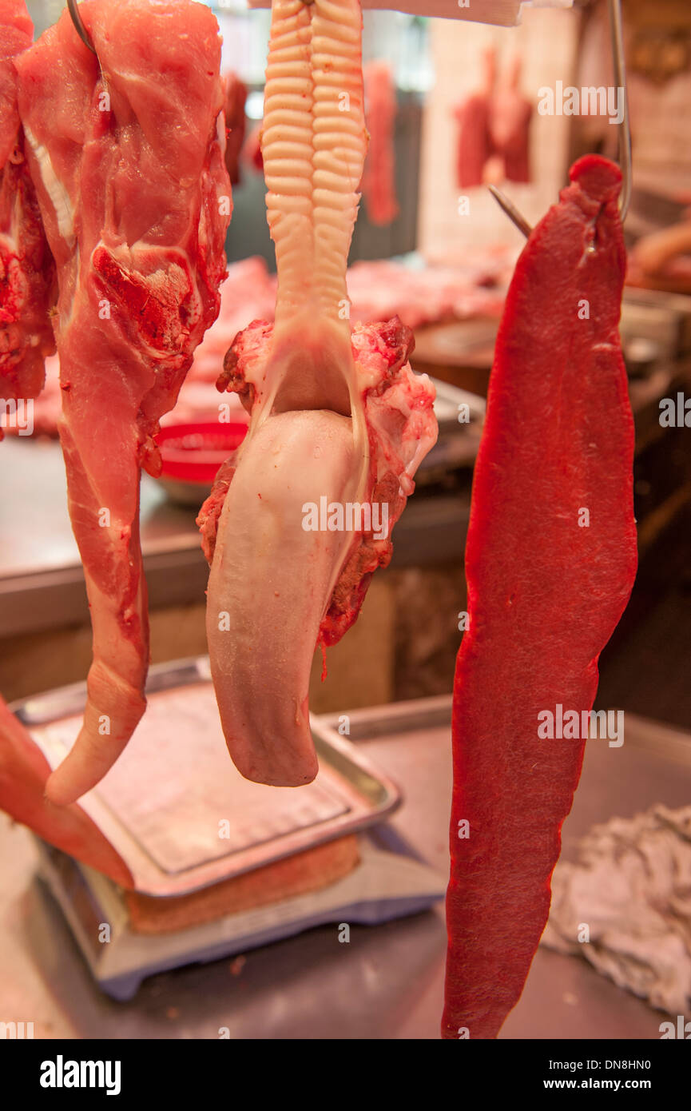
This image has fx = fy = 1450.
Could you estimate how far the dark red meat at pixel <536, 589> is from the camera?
Looks like 744 mm.
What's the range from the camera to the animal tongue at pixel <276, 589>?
I'd say 702 mm.
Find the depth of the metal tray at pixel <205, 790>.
Somewhere near 1072 mm.
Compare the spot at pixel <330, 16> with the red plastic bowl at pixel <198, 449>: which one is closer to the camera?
Should be the spot at pixel <330, 16>.
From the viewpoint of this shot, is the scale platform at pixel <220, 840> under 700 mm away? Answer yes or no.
no
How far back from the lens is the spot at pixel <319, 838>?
It's about 991 mm away.
